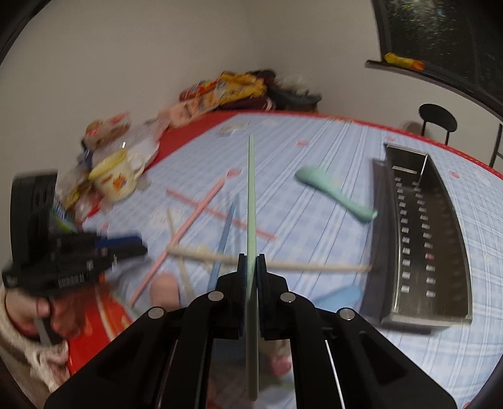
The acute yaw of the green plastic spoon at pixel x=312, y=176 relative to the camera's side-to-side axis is 59 degrees.
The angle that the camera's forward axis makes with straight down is 49 degrees.
